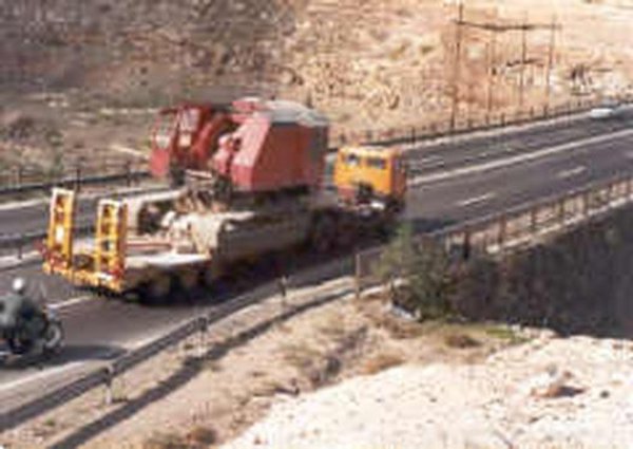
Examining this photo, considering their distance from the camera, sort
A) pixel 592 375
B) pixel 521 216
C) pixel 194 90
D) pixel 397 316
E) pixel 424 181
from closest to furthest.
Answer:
1. pixel 592 375
2. pixel 397 316
3. pixel 521 216
4. pixel 424 181
5. pixel 194 90

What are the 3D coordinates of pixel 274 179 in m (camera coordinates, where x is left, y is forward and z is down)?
(0.96, 29.16, -1.04)

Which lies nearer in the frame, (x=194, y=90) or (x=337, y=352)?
(x=337, y=352)

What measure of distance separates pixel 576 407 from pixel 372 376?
12.6 ft

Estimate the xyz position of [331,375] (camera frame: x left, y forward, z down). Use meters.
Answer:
(-0.27, 22.39, 2.67)

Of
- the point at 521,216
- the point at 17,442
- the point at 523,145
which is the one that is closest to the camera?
the point at 17,442

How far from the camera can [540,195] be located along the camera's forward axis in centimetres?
4531

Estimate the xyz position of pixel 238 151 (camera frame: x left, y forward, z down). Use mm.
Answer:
(1746, 28531, -1639)

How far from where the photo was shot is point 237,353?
2305 cm

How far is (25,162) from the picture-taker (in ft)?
168

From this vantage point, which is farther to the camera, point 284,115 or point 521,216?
point 521,216

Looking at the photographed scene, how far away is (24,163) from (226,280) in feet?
79.9

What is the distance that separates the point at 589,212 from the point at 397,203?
699cm

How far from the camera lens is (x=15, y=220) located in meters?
35.5

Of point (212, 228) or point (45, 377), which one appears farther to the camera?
point (212, 228)

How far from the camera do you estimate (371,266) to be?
1136 inches

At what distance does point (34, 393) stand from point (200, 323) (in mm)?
3787

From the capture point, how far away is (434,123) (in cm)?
7044

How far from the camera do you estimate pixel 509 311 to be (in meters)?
31.0

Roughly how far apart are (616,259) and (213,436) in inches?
871

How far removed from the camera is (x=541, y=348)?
24.5 m

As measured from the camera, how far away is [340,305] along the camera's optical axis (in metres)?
26.9

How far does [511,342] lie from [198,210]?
8149mm
